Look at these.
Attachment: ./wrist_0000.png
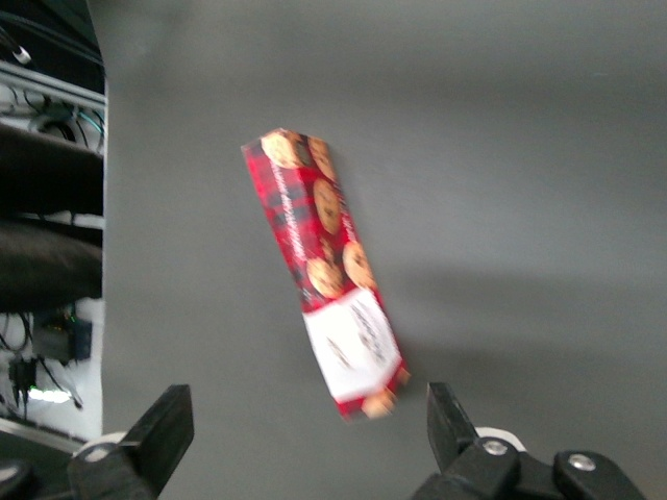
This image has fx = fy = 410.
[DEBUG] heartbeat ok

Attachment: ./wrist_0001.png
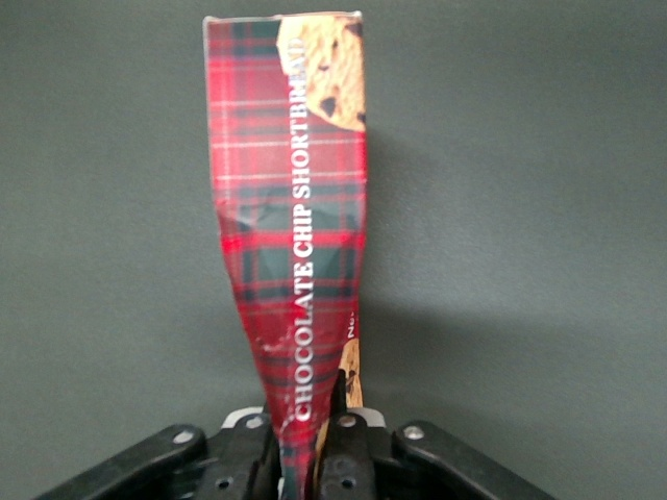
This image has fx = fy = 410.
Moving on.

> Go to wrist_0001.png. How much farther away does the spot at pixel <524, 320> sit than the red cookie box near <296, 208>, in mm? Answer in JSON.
{"estimate_mm": 96}
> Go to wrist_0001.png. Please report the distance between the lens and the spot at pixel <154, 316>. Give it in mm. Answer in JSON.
{"estimate_mm": 207}
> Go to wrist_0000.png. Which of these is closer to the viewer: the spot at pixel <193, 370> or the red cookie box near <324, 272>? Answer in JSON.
{"estimate": "red cookie box near <324, 272>"}
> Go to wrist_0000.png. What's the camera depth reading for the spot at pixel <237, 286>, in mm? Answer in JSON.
{"estimate_mm": 448}
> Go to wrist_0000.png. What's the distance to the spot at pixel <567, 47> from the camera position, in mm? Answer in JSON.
{"estimate_mm": 338}
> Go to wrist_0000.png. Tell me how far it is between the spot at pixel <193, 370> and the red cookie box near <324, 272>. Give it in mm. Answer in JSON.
{"estimate_mm": 238}
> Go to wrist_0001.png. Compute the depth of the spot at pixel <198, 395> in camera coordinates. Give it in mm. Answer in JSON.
{"estimate_mm": 201}
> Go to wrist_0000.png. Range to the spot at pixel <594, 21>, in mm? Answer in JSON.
{"estimate_mm": 331}
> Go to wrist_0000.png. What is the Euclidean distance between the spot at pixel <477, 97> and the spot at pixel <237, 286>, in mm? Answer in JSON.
{"estimate_mm": 308}
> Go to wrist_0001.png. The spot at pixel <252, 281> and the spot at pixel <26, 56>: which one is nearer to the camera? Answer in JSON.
{"estimate": "spot at pixel <252, 281>"}
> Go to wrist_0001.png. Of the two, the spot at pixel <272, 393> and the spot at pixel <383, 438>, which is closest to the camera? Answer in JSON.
{"estimate": "spot at pixel <272, 393>"}
